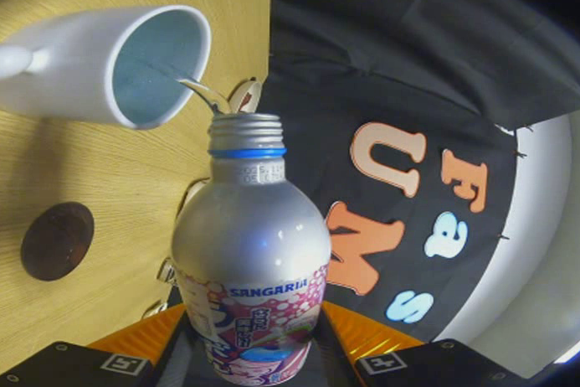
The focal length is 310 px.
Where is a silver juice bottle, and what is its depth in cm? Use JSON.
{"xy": [249, 233], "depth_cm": 8.8}
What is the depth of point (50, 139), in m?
0.18
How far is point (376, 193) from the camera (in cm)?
95.5
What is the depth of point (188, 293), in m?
0.10
